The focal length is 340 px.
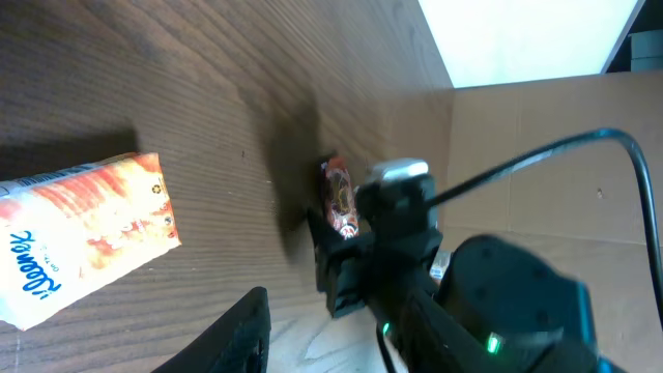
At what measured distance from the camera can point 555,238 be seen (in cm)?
81.8

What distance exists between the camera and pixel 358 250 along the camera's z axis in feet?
0.845

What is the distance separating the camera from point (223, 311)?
0.250 metres

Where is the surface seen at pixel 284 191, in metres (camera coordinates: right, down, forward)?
(-0.045, 0.004, 0.305)

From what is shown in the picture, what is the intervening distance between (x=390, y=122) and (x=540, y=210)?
551mm

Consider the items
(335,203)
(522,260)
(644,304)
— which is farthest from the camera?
(644,304)

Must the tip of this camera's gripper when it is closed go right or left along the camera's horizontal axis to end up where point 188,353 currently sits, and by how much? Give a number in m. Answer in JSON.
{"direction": "left", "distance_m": 0.025}

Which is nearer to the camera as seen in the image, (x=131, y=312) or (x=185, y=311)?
(x=131, y=312)

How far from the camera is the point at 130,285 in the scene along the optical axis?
18.6cm

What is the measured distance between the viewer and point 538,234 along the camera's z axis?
0.837 meters

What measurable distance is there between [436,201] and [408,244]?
0.041 m

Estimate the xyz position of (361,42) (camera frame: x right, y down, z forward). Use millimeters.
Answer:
(34, -182, 425)

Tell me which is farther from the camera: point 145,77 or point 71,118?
point 145,77

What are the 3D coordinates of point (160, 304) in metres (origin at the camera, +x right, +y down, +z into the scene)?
(-0.106, 0.072, 0.204)

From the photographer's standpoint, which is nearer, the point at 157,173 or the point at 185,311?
the point at 157,173

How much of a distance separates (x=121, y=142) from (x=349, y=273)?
0.170 m

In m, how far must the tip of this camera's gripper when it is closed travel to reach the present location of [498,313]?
0.103

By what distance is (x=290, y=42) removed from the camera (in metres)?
0.299

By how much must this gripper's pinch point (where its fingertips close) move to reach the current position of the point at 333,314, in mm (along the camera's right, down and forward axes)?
(0, 72, 182)

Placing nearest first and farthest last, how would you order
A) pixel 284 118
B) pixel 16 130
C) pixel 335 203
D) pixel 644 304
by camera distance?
pixel 16 130 < pixel 284 118 < pixel 335 203 < pixel 644 304

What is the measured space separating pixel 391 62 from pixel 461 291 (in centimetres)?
43.5

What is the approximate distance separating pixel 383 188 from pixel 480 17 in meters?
0.624

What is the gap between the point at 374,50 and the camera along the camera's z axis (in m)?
0.463

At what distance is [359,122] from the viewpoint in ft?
1.436

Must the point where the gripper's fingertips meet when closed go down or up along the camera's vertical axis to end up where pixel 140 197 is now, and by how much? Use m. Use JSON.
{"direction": "up", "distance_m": 0.029}

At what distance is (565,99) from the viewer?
0.836 m

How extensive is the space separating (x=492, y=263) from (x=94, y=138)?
0.698ft
